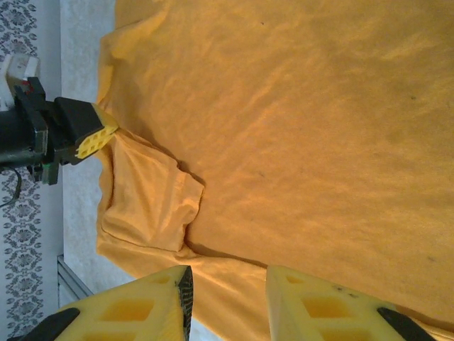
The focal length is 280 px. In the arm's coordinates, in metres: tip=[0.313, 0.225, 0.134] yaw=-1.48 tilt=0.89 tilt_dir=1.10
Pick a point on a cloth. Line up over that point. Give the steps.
Cloth: at (306, 109)
Spot straight below the gripper: (362, 225)
Gap right in the picture: about -0.038 m
Gap up in the picture: about 0.079 m
Picture right, in the arm's axes = (cos(yaw), sin(yaw)) = (cos(-1.48), sin(-1.48)) = (0.091, -0.996)
Picture up, in the arm's axes = (-sin(yaw), cos(yaw)) = (0.996, 0.091)
Move = gap right * picture right + gap up * picture up = -0.038 * (0.091, -0.996) + 0.079 * (0.996, 0.091) = (0.075, 0.045) m
Target = tip + move = (0.313, 0.225) + (0.075, 0.045) = (0.388, 0.270) m
Length of the move = sqrt(0.075^2 + 0.045^2) = 0.087 m
Already lined up (within 0.02 m)? 0.087 >= 0.02, so no
